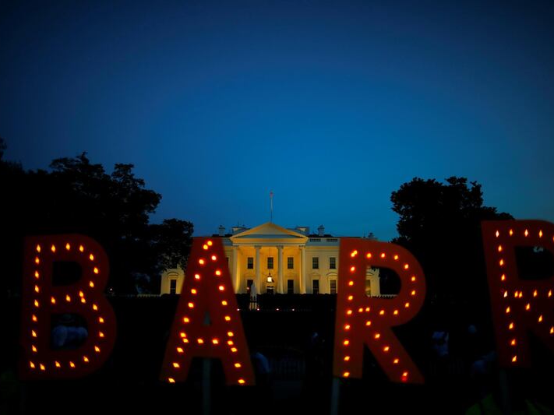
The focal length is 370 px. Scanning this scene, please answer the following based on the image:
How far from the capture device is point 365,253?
473 centimetres

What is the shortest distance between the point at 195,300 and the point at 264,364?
279 centimetres

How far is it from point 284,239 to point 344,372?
161 ft

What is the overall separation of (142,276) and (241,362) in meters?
39.0

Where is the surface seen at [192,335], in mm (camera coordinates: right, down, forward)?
(-1047, 1606, 4645)

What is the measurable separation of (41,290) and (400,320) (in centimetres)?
471

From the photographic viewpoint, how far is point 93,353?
16.0ft

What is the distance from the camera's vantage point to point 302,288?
5288 cm

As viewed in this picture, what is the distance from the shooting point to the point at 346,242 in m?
4.75

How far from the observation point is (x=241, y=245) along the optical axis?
54295 mm

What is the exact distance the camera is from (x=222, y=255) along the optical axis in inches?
190

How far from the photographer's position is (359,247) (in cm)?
472

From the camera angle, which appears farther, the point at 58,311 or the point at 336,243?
the point at 336,243

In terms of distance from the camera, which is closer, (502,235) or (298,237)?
(502,235)

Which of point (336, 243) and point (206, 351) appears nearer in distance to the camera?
point (206, 351)

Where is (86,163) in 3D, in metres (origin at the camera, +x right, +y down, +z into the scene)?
(-17.21, -3.94, 34.04)

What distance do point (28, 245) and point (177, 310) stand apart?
7.81 ft

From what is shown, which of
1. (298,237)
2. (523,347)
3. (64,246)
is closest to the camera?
(523,347)

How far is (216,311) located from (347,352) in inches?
66.9

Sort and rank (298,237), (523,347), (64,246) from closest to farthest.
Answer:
(523,347), (64,246), (298,237)

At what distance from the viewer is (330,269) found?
55533 mm

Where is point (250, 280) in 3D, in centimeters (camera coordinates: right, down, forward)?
(-396, 1106, 5582)

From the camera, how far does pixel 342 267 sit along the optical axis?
15.3 ft
